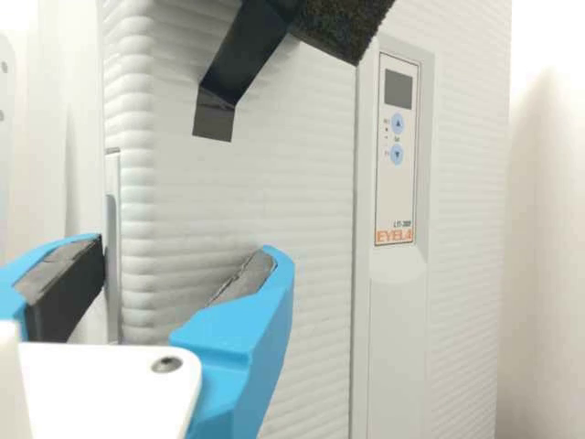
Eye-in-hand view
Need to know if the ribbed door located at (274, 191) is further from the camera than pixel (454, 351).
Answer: No
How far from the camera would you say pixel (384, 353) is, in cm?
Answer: Approximately 18.0 cm.
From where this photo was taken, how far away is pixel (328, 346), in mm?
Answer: The camera is 162 mm from pixel (328, 346).
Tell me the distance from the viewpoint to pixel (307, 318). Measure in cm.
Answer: Looks like 15.5 cm.
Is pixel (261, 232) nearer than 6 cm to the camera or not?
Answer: No
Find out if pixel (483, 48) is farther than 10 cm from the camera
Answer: Yes
